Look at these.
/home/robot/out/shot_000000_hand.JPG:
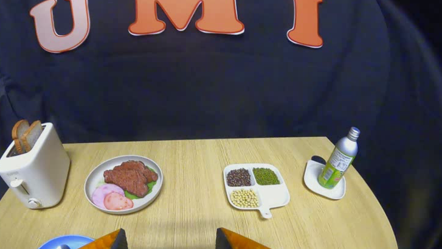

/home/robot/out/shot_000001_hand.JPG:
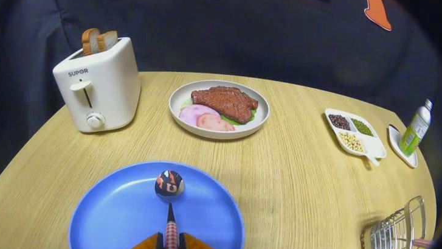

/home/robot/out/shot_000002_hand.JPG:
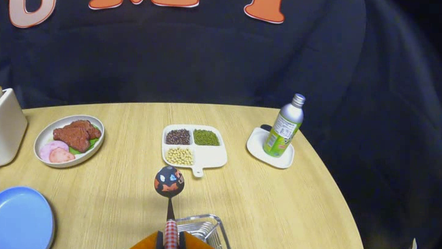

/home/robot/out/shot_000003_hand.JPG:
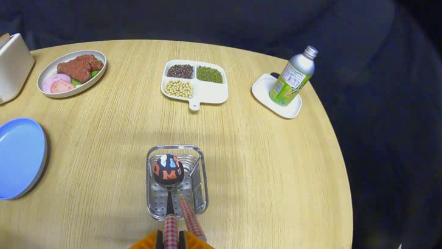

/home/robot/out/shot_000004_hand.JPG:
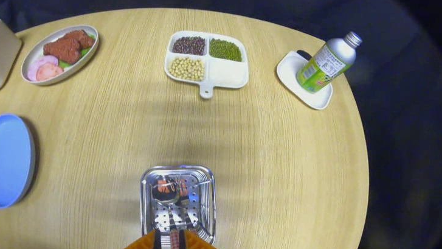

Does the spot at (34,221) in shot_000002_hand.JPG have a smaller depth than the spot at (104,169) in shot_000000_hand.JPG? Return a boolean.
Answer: True
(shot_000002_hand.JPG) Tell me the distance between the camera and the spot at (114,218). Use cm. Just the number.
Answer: 28.3
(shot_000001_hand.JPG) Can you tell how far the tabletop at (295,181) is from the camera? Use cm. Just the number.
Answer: 29.1
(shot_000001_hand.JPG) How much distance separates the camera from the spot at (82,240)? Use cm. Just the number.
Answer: 15.6
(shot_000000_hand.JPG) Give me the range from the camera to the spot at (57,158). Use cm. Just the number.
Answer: 39.2
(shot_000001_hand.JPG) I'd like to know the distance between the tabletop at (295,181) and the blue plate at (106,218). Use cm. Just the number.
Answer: 28.4
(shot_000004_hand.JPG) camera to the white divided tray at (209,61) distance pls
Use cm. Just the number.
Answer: 36.3
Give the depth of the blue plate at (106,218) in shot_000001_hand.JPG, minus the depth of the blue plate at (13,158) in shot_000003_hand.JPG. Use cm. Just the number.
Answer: -4.3
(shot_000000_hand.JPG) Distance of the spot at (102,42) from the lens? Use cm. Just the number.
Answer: 53.6
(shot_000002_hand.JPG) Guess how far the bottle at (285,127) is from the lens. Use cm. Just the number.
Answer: 45.8
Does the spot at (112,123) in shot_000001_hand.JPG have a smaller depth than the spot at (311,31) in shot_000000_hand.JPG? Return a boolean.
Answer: True
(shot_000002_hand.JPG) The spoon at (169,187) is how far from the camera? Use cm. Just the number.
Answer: 18.7
